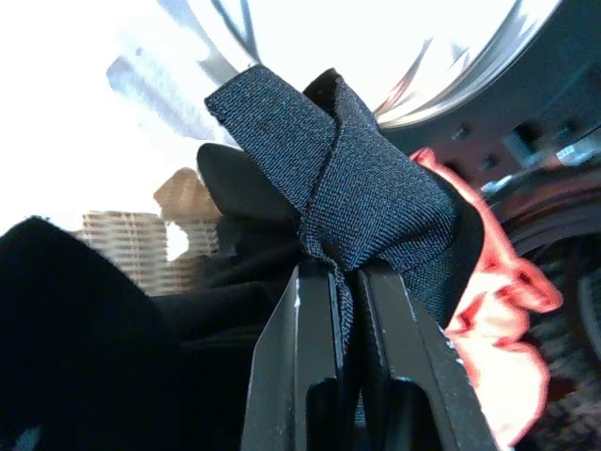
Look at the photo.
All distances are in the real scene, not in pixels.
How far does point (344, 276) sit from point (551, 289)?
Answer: 0.251 m
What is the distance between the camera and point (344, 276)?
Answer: 0.097 m
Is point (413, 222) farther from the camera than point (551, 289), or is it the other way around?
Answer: point (551, 289)
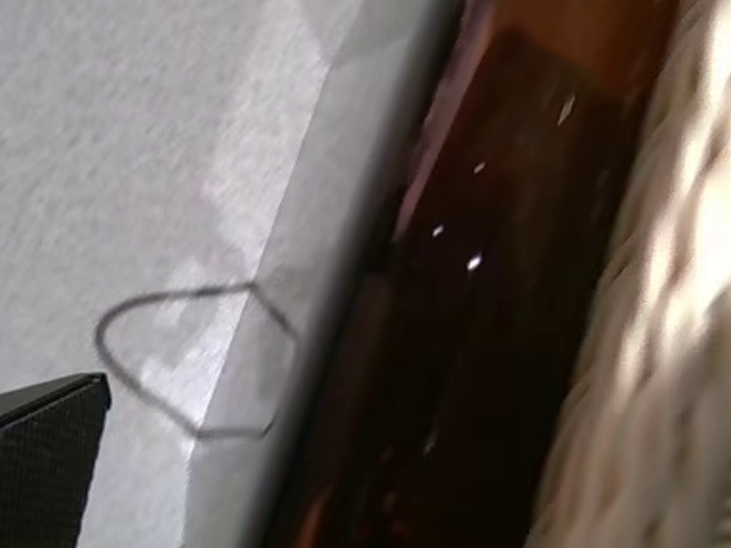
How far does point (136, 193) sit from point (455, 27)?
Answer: 0.345 m
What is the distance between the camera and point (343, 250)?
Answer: 0.158 m
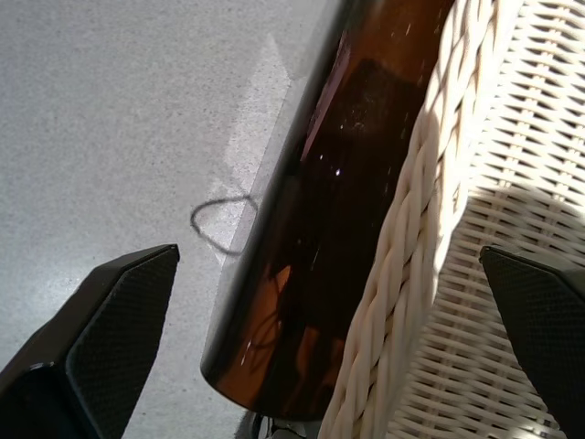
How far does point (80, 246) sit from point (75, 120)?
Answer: 0.162 m
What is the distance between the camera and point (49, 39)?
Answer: 0.461 m
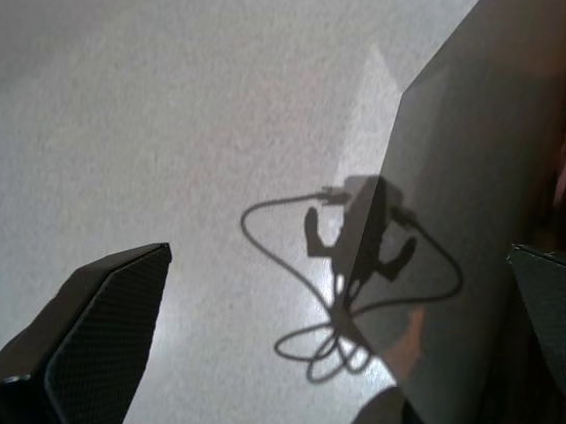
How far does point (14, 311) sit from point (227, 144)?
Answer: 0.361 m
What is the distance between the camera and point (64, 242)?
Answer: 0.530 m
